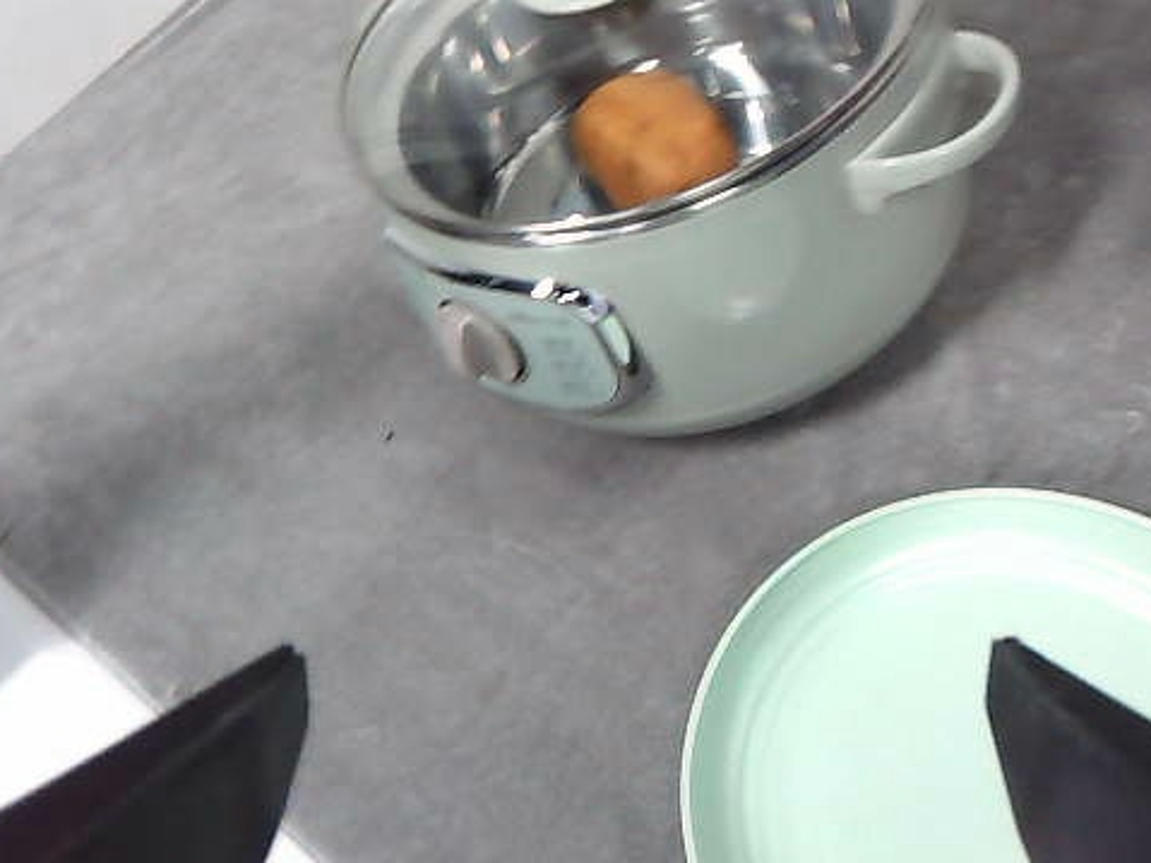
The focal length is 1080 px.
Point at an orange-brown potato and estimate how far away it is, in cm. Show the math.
Location: (652, 138)
Opposite edges: (584, 168), (711, 104)
Size in pixels = √((711 - 584)² + (168 - 104)²) = 142 px
Actual size ≈ 6.3 cm
Distance = focal length × actual size / size in pixels = 1080 × 6.3 / 142 = 47.9 cm
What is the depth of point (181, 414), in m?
0.57
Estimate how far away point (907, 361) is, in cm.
45.9
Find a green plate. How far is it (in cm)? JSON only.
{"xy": [854, 852], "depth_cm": 34.5}
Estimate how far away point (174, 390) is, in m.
0.59
